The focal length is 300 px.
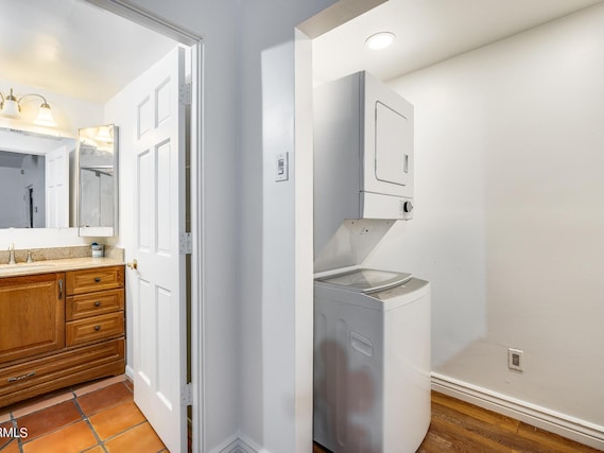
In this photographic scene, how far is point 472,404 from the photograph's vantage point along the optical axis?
2057 millimetres

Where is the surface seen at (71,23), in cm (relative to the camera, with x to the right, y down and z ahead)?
(-133, -117, 168)

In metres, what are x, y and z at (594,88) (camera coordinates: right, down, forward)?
(1.58, -0.75, 1.67)

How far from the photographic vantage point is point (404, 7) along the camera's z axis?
165cm

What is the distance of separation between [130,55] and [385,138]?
185cm

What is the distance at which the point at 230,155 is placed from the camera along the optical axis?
60.5 inches

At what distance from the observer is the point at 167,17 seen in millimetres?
1260

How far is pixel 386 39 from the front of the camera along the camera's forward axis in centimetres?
193

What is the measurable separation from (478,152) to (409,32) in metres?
0.90

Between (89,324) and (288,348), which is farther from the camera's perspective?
(89,324)

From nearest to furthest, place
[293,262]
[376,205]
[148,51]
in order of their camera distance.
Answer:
[293,262]
[376,205]
[148,51]

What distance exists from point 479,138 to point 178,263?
2.05 m

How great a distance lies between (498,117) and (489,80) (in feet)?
0.85

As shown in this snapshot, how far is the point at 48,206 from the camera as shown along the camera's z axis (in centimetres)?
254

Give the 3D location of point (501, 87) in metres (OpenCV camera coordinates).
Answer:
(1.28, -0.89, 1.96)

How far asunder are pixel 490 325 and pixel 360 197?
53.2 inches

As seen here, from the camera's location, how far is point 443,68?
220cm

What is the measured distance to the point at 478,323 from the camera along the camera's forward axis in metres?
2.06

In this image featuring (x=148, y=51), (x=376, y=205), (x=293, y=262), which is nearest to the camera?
(x=293, y=262)

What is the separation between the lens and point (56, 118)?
2.60 metres

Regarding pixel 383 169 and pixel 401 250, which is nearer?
pixel 383 169

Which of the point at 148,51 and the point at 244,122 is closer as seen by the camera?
the point at 244,122

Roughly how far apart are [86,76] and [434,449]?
3.46 m
